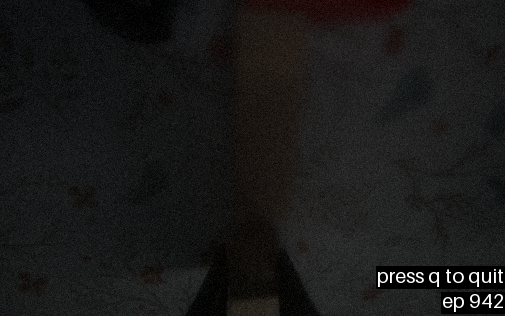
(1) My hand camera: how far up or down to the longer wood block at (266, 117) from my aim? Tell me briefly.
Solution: Moving 7.0 cm up aligns it.
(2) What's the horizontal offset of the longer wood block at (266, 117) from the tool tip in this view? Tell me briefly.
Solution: 0.5 cm right or so.
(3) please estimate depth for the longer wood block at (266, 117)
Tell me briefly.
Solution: It's about 6.7 cm away.
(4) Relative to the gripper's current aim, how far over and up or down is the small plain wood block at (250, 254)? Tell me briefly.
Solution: The move is 0.1 cm left and 1.9 cm up.
